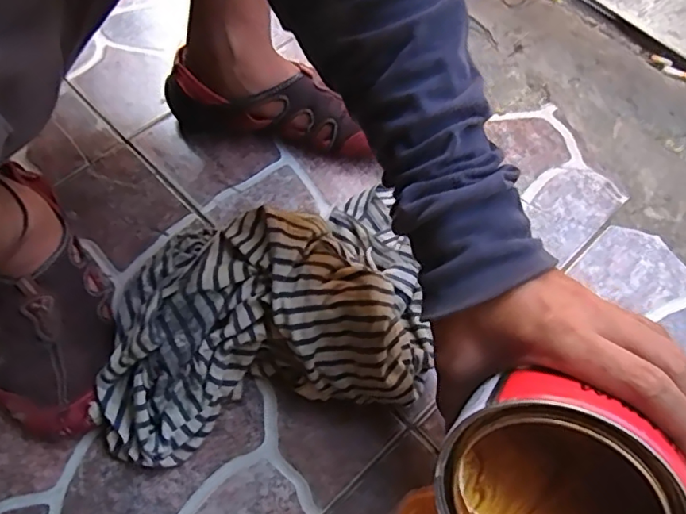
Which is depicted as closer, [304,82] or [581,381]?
[581,381]

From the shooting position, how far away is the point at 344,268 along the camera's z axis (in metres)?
0.389

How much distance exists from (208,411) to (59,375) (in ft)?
0.392

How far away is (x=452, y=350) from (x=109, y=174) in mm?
414

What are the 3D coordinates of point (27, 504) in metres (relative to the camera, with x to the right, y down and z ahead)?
(-0.231, 0.181, 0.394)

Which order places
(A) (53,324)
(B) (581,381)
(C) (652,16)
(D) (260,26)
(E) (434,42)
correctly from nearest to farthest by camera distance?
(B) (581,381) < (E) (434,42) < (A) (53,324) < (D) (260,26) < (C) (652,16)

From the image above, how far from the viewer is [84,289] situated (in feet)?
1.437

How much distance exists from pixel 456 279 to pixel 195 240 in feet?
0.834

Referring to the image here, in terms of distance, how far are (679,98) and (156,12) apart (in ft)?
2.377

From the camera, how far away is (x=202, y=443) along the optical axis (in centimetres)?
40.8

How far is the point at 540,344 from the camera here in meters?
0.248

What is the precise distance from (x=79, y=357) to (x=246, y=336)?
0.465 feet

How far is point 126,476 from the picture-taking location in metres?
0.402

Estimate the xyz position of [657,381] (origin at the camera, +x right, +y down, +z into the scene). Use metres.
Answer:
(0.130, 0.051, 0.223)

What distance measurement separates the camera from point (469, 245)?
0.270 m

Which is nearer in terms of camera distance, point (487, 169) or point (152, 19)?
point (487, 169)

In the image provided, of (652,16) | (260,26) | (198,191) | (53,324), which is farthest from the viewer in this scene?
(652,16)

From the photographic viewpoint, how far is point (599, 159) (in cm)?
55.5

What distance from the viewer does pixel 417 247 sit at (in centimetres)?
29.4

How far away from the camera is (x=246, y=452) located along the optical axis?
40.8cm

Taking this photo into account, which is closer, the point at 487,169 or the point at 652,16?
the point at 487,169

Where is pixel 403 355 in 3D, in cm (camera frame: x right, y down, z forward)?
(4.6, 7.5, 40.7)

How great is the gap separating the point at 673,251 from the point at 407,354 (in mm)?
281
